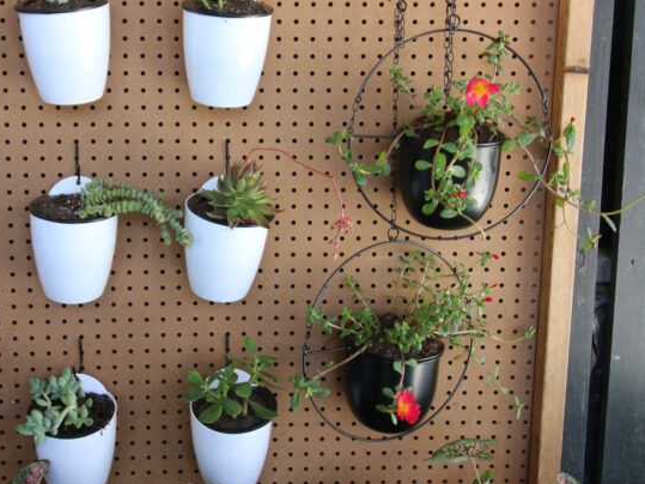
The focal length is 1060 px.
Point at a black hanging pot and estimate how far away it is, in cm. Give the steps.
Location: (423, 182)
Opposite edges: (397, 177), (496, 187)
Span in pixels = √((496 − 397)² + (187 − 177)²) = 100 px
Actual span ≈ 13.7 cm
Depth = focal length × actual span ÷ span in pixels = 1060 × 13.7 ÷ 100 = 145.2 cm
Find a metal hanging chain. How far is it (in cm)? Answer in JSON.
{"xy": [449, 6], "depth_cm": 153.9}
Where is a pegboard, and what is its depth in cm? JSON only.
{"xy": [189, 151], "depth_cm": 156.1}
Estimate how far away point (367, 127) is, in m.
1.571
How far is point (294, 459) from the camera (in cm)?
164.1
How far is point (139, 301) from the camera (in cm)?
159.8
